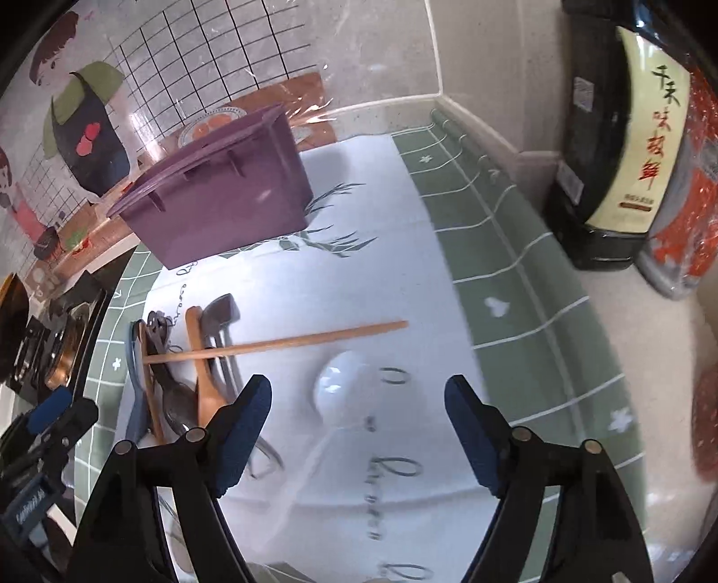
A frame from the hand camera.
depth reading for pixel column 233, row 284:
217 mm
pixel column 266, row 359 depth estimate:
170 mm
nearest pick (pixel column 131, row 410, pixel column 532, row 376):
pixel column 532, row 376
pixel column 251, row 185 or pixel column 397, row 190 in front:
pixel column 251, row 185
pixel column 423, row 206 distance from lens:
218 mm
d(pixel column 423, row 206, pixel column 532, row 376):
158 mm
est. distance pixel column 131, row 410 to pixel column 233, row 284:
152 mm
